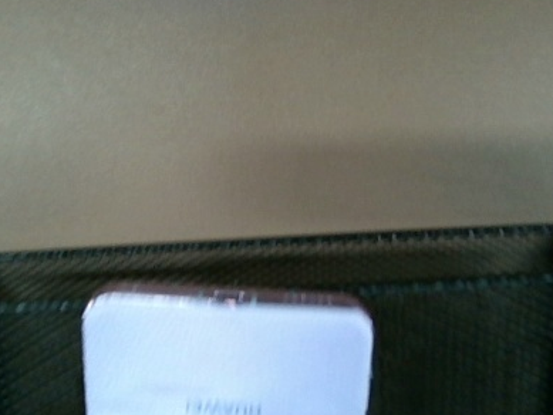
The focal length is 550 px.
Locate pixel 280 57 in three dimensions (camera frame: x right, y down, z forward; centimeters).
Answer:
(0.1, -5.6, 21.1)

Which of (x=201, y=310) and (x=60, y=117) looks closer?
(x=201, y=310)

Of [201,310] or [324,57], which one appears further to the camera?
[324,57]

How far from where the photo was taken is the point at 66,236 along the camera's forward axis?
0.714ft

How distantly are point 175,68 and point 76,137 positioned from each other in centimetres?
4.7

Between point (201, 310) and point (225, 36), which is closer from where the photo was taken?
point (201, 310)

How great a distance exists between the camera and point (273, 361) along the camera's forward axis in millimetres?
139

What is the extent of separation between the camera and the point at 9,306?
0.659 feet

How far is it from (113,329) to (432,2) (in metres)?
0.161

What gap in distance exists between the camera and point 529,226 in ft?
0.724

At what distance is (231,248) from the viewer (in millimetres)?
219

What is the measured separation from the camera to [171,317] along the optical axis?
0.138 meters

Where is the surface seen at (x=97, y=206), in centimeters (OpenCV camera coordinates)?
(-7.1, 0.0, 21.7)

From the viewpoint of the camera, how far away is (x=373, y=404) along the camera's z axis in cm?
23.0

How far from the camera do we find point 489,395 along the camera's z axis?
0.755 ft

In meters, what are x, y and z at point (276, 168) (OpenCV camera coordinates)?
(0.000, -0.015, 0.216)

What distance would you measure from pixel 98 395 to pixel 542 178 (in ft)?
0.591

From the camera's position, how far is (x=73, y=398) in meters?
0.226

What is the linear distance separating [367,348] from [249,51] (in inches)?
4.82

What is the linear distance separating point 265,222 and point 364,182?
4.2cm

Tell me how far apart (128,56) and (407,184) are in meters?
0.117
